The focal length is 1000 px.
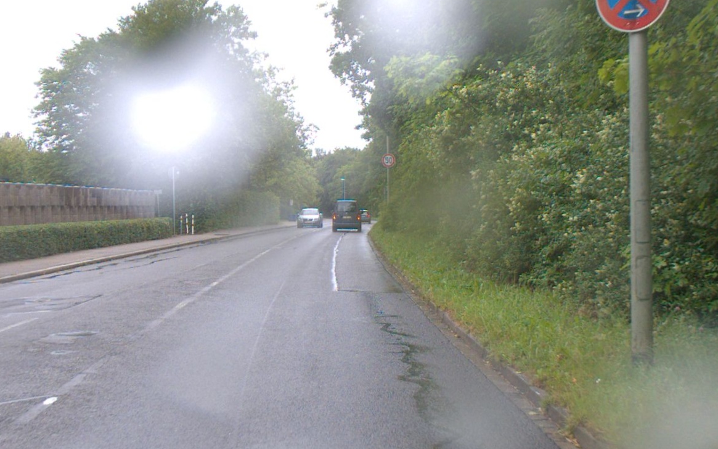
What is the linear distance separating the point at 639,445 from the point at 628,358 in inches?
72.7

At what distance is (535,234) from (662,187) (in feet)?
16.4

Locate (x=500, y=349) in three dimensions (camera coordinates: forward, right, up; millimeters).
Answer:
(9660, 1354, -1142)

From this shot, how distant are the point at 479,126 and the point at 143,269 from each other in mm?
9570

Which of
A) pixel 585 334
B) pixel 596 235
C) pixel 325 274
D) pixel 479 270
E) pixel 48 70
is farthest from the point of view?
pixel 48 70

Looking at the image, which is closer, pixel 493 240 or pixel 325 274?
pixel 493 240

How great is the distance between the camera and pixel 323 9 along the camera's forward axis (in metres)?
38.9

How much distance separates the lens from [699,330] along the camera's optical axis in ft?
27.2

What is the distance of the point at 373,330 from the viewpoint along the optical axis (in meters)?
12.0

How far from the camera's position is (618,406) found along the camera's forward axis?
6595mm

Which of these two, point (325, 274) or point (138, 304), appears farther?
point (325, 274)

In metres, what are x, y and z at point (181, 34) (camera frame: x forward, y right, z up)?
(53.49, -9.63, 9.80)

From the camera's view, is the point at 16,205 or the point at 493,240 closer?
the point at 493,240

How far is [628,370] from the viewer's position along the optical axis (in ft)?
24.5

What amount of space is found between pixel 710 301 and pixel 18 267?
18.2 m

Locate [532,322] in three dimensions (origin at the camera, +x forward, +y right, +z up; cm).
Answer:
(992, 171, -92)

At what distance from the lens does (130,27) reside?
62746mm

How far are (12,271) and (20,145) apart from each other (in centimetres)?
4986

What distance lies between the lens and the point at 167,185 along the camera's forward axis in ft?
183

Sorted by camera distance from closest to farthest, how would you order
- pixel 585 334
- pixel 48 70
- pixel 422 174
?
pixel 585 334
pixel 422 174
pixel 48 70

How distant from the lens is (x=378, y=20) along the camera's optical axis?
3223cm

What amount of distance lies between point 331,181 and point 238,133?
11.3 meters

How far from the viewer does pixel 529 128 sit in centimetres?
1545
